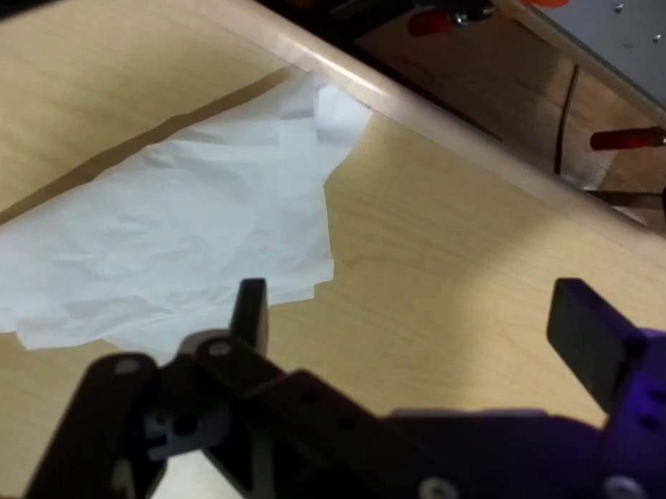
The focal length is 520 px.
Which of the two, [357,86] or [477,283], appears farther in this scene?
[477,283]

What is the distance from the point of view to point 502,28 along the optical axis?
1200 millimetres

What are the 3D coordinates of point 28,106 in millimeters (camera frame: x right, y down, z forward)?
(-180, -85, 303)

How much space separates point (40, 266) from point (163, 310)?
0.079 m

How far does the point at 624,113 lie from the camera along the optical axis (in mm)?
1323

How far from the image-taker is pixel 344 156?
356mm

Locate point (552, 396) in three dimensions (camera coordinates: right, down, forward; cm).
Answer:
(18.5, 12.4, 44.9)

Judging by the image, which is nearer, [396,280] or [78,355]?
[78,355]

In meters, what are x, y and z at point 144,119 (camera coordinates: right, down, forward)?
(-0.117, -0.081, 0.321)

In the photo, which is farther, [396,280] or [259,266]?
[396,280]

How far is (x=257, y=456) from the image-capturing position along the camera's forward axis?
0.318ft

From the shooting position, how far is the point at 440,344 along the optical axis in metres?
0.410

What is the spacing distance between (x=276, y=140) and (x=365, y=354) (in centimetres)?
17.3

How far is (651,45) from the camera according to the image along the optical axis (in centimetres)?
38.9

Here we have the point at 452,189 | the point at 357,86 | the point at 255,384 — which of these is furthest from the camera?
the point at 452,189

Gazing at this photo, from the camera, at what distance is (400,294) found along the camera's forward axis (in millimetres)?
393

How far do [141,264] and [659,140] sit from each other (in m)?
0.489

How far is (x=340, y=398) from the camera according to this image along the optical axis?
9.2cm

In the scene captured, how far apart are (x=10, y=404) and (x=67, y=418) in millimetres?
298

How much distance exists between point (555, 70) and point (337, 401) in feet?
4.432

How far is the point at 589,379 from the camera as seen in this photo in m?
0.141

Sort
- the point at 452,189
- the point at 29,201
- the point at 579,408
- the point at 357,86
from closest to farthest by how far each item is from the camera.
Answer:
the point at 29,201 < the point at 357,86 < the point at 452,189 < the point at 579,408

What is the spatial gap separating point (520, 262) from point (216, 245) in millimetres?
234
